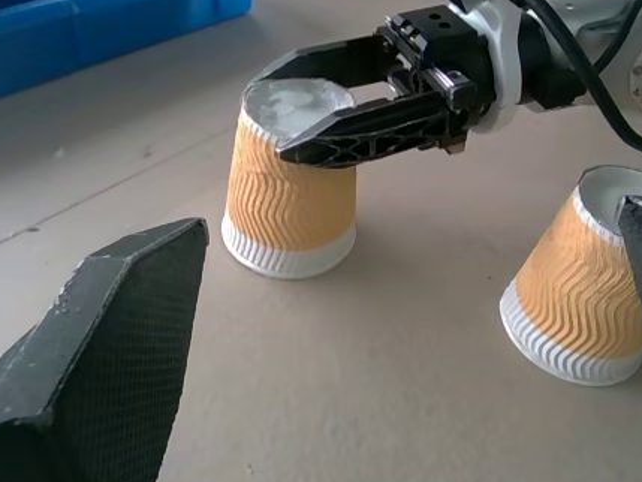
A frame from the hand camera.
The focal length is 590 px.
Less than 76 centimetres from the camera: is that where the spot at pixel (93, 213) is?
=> Yes
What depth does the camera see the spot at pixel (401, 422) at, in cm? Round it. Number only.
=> 25
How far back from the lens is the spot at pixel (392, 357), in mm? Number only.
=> 275
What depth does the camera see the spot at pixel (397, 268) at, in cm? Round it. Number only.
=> 31
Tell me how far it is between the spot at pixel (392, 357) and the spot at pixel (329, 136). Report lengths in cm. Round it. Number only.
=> 11
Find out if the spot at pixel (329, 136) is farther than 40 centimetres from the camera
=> No
